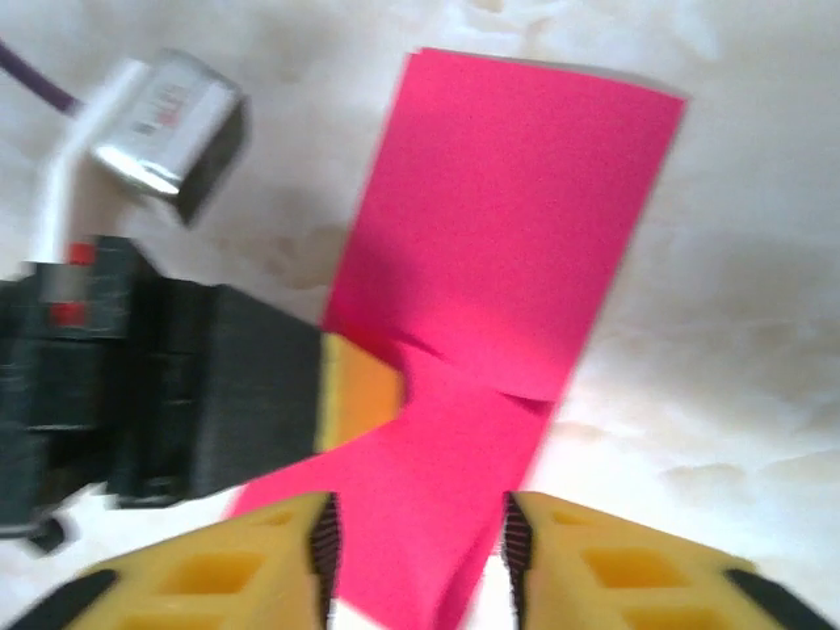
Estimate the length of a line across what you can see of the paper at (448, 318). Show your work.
True size ≈ 19.5 cm
Edge pixels: (340, 578), (552, 70)
Size in pixels = √((552 − 340)² + (578 − 70)²) = 550 px
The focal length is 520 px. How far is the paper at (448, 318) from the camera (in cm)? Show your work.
Depth = focal length × true size ÷ size in pixels = 520 × 19.5 ÷ 550 = 18.4 cm
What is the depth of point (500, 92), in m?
0.170
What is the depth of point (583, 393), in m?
0.158
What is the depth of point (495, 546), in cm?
16.9
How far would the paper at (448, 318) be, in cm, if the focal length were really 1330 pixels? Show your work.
Depth = focal length × true size ÷ size in pixels = 1330 × 19.5 ÷ 550 = 47.2 cm
